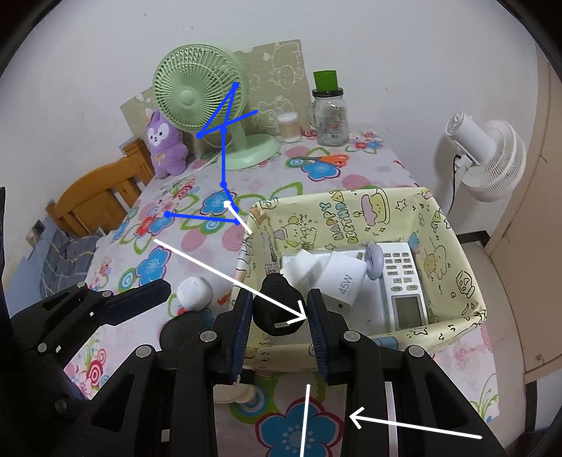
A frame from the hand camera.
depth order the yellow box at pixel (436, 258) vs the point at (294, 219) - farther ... the point at (294, 219)
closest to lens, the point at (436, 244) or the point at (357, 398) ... the point at (357, 398)
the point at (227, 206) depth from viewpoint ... 39.8 centimetres
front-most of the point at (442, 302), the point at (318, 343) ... the point at (318, 343)
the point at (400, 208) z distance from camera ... 20.7 centimetres
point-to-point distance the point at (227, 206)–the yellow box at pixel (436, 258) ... 34.8 centimetres
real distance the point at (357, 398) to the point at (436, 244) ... 18.1 centimetres
